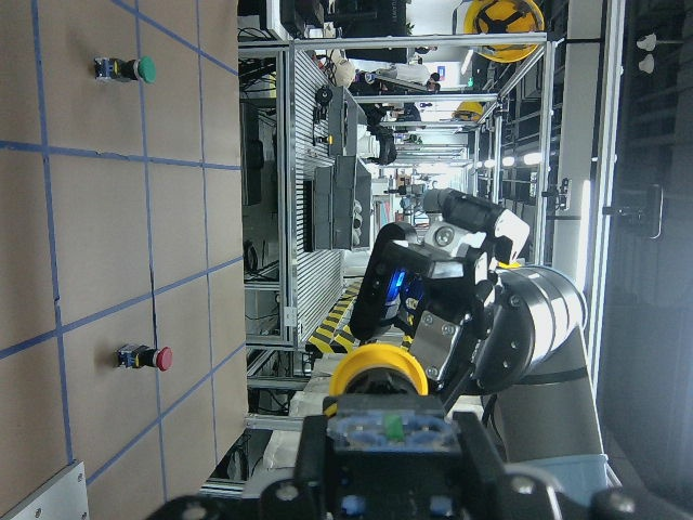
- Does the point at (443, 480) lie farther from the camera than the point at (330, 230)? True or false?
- False
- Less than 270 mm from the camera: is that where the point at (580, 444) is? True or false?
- False
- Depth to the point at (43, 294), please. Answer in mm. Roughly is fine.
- 647 mm
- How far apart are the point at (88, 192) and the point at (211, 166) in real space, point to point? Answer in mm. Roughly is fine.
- 448 mm
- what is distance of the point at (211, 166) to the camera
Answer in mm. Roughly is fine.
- 1154 mm
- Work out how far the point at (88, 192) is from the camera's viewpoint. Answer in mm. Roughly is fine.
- 727 mm
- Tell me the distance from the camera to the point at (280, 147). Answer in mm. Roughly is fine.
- 1907 mm
